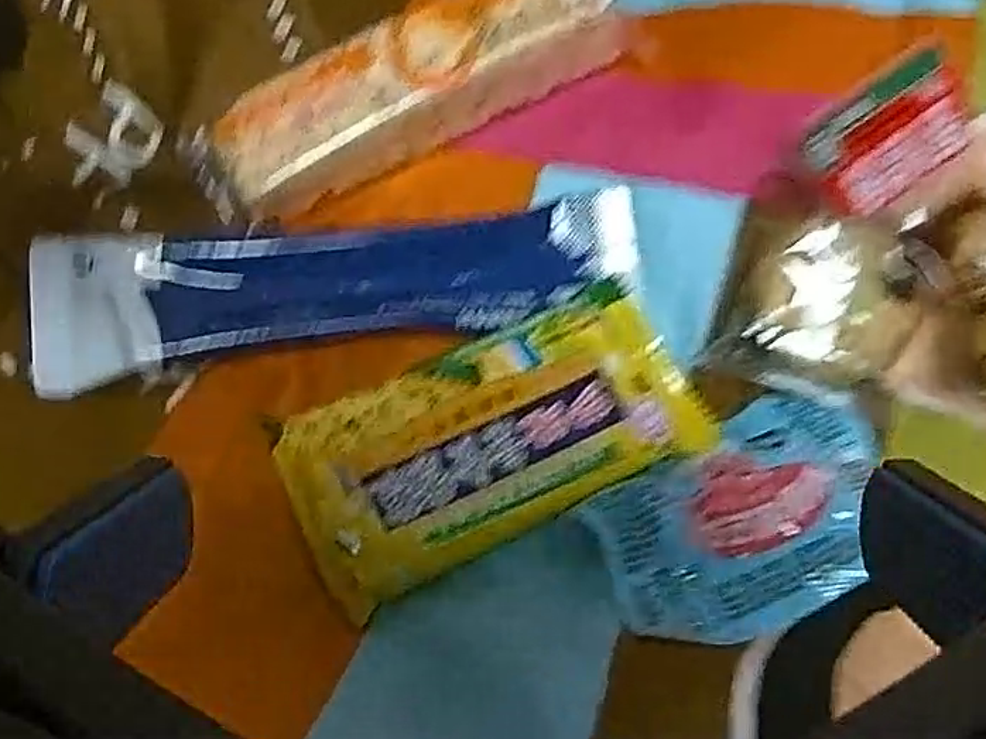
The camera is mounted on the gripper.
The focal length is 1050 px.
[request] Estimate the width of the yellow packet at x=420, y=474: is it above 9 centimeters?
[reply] No
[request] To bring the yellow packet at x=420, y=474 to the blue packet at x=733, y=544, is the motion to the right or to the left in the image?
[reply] Right
